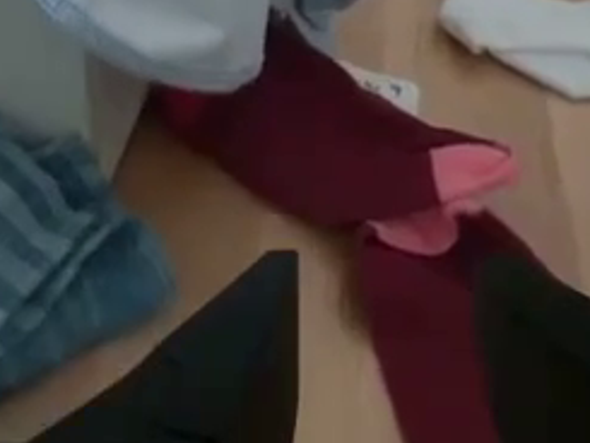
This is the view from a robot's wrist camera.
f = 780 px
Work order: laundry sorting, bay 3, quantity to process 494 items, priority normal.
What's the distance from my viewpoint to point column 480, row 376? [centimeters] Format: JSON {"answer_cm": 26.7}
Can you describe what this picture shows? Dark red socks with pink patches lie on a light wood-coloured surface among other fabric items, with a gripper's dark jaws in the foreground.
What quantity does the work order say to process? 494 items
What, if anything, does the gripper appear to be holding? It doesn't appear to be holding anything, as its dark jaws are open.
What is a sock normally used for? It is worn on the foot to keep it warm and comfortable.
